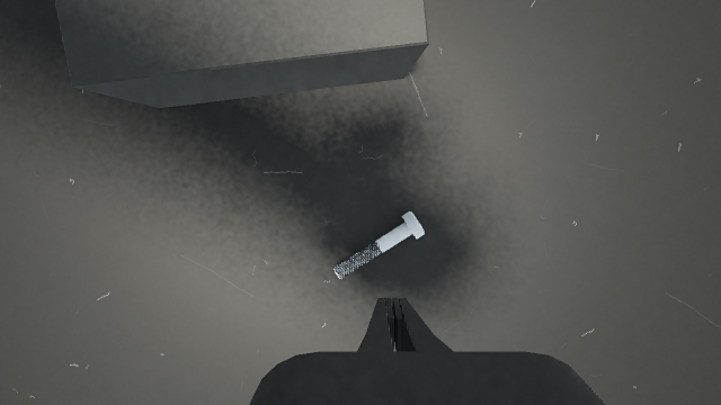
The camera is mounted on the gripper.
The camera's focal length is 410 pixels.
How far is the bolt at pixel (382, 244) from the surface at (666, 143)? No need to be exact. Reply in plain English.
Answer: I'd say 0.17 m.
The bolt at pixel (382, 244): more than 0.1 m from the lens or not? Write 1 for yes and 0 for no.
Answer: 1
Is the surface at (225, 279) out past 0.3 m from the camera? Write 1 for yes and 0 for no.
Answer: 0
